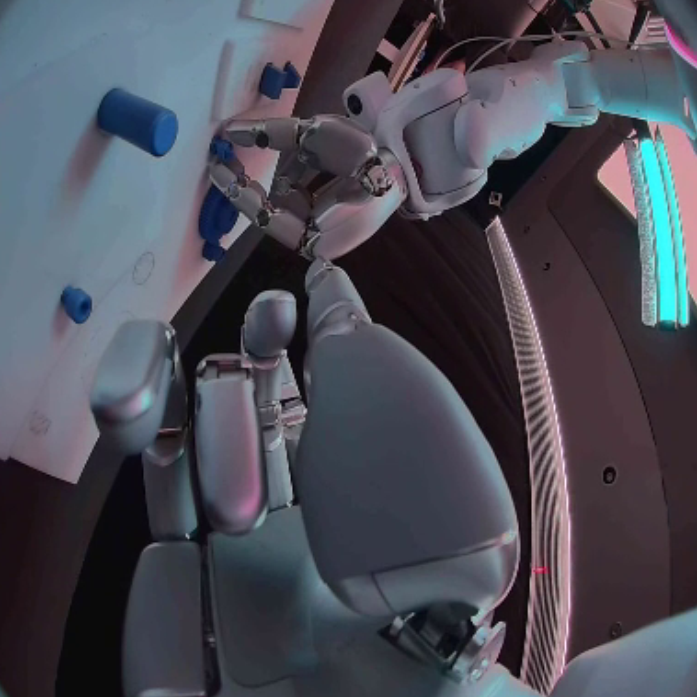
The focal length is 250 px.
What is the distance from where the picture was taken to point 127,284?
131 mm

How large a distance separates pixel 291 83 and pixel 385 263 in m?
1.07

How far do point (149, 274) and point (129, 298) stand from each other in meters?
0.02

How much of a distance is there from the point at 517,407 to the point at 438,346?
0.92 meters

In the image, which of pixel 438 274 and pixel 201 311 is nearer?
pixel 201 311

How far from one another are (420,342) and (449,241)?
1.11 meters

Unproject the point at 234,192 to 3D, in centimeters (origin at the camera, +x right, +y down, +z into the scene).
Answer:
(-9.2, -10.4, 17.4)

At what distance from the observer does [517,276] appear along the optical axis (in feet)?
7.07

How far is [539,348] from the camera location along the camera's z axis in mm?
1734

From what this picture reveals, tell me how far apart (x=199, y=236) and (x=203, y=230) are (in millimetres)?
17

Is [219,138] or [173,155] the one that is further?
[219,138]

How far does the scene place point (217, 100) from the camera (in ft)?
0.43

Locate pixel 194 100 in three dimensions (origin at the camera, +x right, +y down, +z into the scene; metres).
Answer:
(-0.098, -0.131, 0.110)

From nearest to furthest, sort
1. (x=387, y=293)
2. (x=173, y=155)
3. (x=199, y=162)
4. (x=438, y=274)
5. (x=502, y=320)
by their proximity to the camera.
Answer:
(x=173, y=155) < (x=199, y=162) < (x=387, y=293) < (x=438, y=274) < (x=502, y=320)

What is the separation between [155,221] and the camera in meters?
0.14

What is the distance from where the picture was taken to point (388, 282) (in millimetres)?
1174

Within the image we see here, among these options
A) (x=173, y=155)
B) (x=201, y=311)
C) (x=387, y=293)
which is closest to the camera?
(x=173, y=155)

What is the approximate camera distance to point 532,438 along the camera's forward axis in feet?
4.66

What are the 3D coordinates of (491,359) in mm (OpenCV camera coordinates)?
(982, 56, 1534)

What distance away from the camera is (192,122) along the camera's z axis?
0.12 metres

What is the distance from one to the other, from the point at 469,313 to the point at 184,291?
168.2 cm

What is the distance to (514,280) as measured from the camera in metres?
2.18

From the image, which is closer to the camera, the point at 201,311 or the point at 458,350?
the point at 201,311
